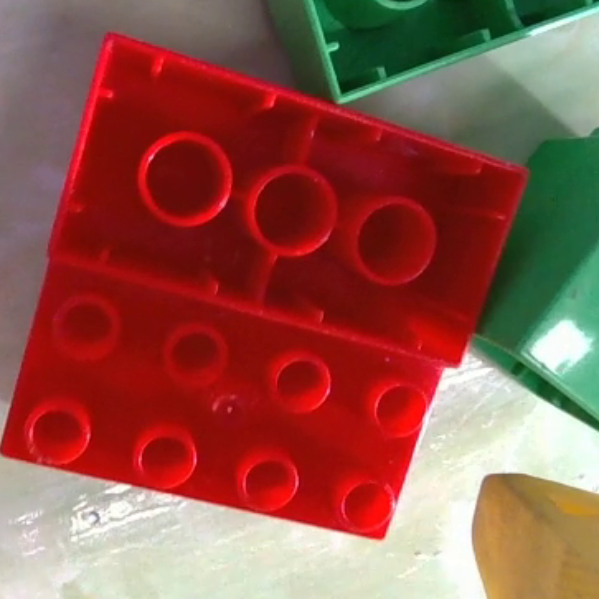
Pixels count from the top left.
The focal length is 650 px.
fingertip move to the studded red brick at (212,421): 0.0 inches to the left, then 0.1 inches up, then 0.2 inches forward
